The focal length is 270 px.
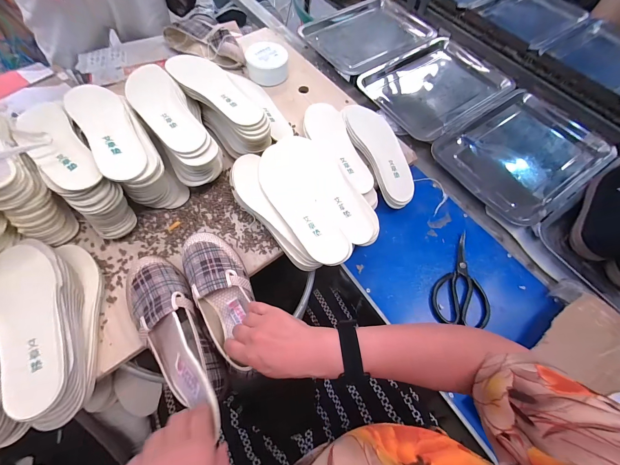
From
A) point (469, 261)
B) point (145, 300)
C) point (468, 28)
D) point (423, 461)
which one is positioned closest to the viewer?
point (423, 461)

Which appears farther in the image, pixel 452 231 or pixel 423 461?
pixel 452 231

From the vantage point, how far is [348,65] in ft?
2.55

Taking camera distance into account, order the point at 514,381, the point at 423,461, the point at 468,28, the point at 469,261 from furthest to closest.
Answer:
the point at 468,28 → the point at 469,261 → the point at 514,381 → the point at 423,461

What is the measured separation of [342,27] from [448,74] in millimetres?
369

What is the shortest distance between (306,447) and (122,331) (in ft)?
1.12

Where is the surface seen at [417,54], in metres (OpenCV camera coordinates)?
(0.311, -0.518, 0.784)

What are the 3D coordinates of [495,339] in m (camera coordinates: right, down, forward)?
(0.200, 0.115, 0.291)

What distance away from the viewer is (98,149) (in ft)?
1.34

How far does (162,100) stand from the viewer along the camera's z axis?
19.94 inches

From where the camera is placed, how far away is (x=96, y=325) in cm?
41.6

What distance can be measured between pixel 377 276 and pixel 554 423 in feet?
1.09

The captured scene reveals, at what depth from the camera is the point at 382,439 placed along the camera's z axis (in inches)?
9.55

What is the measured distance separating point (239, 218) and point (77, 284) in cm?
26.9

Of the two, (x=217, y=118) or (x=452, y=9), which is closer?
(x=217, y=118)

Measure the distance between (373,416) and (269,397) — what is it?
0.49m

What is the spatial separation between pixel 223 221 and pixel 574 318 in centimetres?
64.4

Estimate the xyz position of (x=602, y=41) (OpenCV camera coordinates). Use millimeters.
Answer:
(1099, -718, 1017)

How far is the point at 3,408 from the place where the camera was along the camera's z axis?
0.32m

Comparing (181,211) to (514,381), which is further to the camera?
(181,211)

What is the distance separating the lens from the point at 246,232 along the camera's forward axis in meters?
0.51

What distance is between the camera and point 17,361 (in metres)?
0.34

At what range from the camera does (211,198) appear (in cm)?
53.6
